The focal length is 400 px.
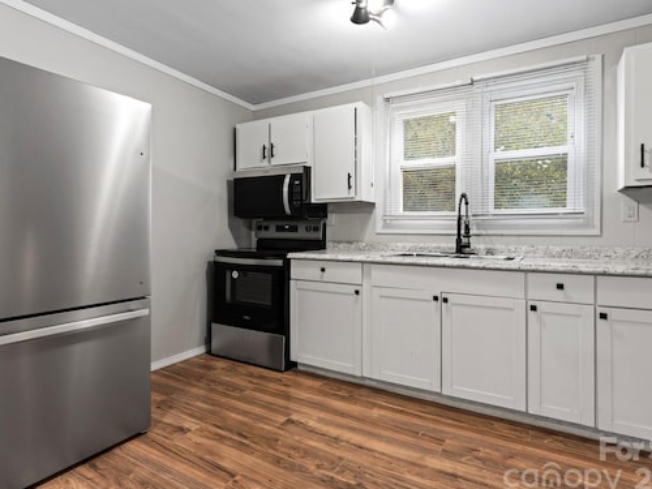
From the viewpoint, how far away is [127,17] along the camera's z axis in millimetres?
2377

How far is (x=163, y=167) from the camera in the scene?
3103 millimetres

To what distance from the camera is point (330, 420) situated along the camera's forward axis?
7.71ft

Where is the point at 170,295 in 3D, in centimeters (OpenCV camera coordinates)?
(-125, 41, 319)

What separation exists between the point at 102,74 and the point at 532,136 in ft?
9.88

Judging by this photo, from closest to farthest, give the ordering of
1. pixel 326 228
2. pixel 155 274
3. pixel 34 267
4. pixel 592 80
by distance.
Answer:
1. pixel 34 267
2. pixel 592 80
3. pixel 155 274
4. pixel 326 228

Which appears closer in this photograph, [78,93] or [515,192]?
[78,93]

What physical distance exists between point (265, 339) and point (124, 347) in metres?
1.31

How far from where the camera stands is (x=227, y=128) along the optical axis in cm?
375

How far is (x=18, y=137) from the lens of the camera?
1595mm

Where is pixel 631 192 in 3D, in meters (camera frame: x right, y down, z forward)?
(1.87, -0.32, 2.49)

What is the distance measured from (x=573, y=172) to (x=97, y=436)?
3.19 meters

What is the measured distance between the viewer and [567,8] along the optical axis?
7.67ft

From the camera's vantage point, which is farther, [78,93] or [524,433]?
[524,433]

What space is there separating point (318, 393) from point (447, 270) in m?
1.19

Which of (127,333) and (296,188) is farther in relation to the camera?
(296,188)

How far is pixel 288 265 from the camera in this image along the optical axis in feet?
10.3

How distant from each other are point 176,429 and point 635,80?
3109 mm

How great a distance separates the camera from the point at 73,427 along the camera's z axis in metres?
1.81

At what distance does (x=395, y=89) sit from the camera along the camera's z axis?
130 inches

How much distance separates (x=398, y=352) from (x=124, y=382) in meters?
1.64

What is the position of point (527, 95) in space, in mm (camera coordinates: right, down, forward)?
(1421, -1053, 2839)

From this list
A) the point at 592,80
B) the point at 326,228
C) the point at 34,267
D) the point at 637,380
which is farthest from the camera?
the point at 326,228
